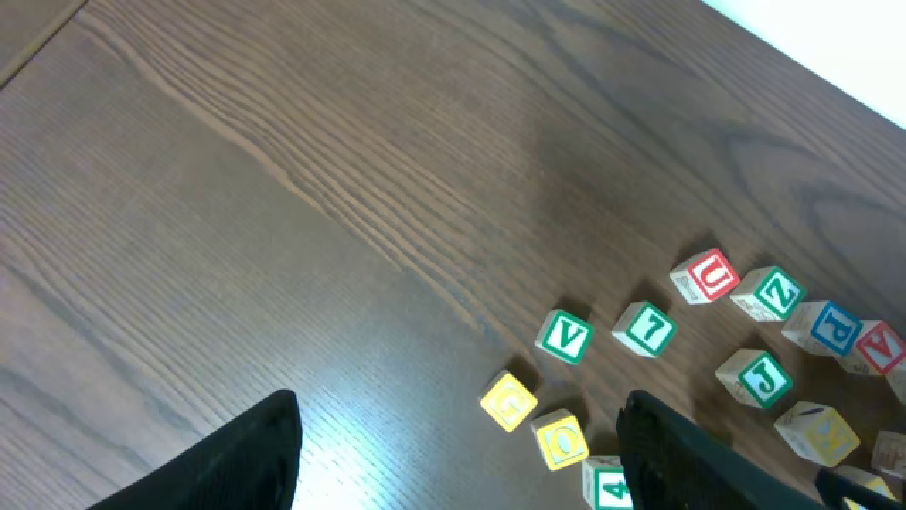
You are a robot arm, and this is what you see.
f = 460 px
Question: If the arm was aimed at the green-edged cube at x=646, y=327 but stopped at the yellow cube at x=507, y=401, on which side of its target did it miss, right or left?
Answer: left

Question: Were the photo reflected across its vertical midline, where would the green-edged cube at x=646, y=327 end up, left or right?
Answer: left

